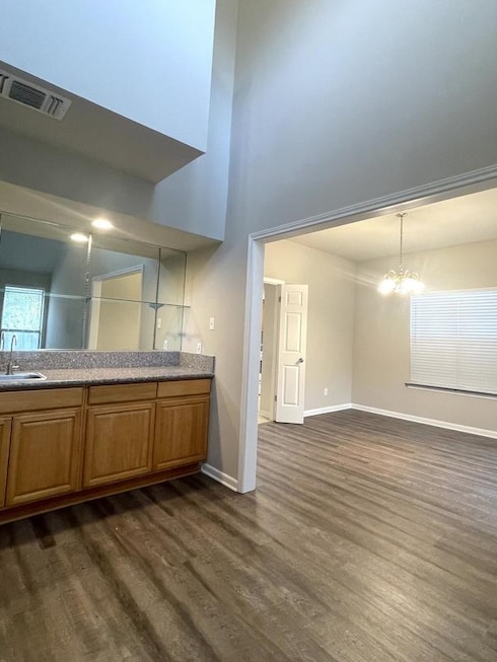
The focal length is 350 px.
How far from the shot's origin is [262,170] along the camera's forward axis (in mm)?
2946

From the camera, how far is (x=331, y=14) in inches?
99.3

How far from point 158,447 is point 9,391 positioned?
3.91ft

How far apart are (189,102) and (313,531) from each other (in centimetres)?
298

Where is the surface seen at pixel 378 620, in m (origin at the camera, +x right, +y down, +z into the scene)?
(0.62, 1.35, 1.65)

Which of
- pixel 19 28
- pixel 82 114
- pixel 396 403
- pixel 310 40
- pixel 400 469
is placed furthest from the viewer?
pixel 396 403

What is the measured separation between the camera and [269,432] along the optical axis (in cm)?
479

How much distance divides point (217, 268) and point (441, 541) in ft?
9.08

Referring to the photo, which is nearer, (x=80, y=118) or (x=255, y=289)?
(x=80, y=118)

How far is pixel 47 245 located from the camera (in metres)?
3.14

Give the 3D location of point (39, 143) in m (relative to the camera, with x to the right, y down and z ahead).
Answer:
(-1.42, -1.29, 2.42)

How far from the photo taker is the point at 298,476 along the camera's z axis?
327cm

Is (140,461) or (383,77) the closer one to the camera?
(383,77)

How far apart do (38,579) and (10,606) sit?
0.60ft

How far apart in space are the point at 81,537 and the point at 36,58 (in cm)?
270

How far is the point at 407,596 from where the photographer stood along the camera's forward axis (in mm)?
1800

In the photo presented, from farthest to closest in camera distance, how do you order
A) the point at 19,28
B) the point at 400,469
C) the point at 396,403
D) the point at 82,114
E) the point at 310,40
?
the point at 396,403 > the point at 400,469 > the point at 310,40 > the point at 82,114 > the point at 19,28

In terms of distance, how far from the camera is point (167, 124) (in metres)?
2.20

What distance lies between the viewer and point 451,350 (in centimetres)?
510

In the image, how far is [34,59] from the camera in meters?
1.74

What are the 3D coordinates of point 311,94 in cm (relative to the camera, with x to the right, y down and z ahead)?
(50, -183, 258)

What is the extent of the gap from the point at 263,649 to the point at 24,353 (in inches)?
104

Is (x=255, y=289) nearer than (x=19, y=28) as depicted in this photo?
No
